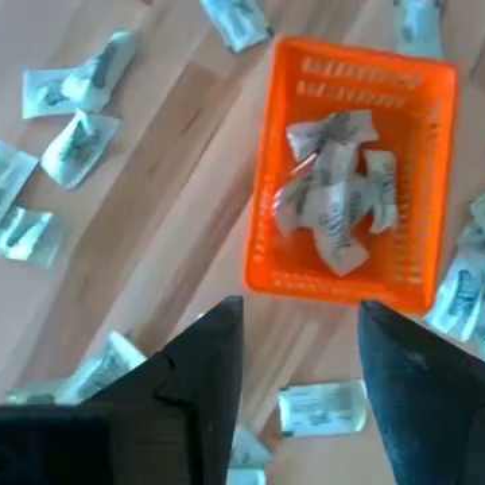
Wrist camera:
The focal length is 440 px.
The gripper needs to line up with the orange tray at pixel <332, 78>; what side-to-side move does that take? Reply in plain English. Laterally, the orange tray at pixel <332, 78> lies away from the gripper tips by 3.2 cm right.
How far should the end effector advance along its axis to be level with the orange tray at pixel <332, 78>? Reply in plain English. Looking down the gripper's axis, the fingertips are behind the orange tray at pixel <332, 78> by 21.1 cm.
